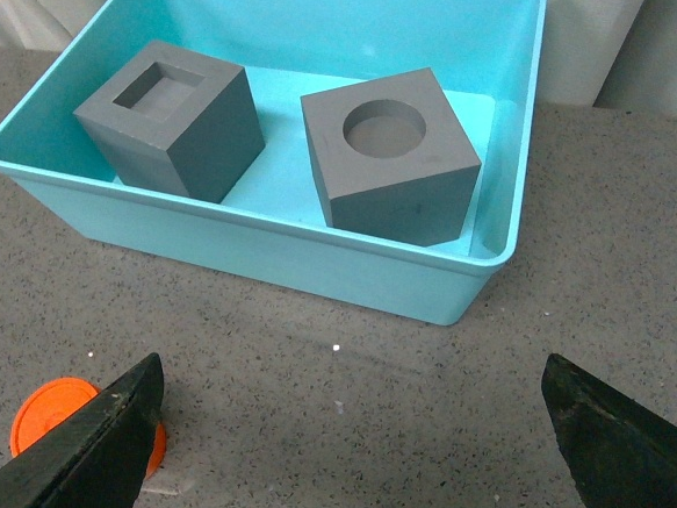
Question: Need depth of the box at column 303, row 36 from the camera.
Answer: Close to 16.0 in.

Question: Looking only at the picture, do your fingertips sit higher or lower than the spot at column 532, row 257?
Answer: The fingertips are lower in the picture.

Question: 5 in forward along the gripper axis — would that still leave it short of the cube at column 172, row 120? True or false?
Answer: true

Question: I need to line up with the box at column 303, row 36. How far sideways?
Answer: Roughly 0.4 in to the left for the box at column 303, row 36.

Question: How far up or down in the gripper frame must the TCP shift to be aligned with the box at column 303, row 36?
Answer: Nudge it 1.5 in up.

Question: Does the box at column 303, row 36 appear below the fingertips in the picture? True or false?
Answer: False.

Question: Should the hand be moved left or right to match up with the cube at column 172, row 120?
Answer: Left, no doubt.

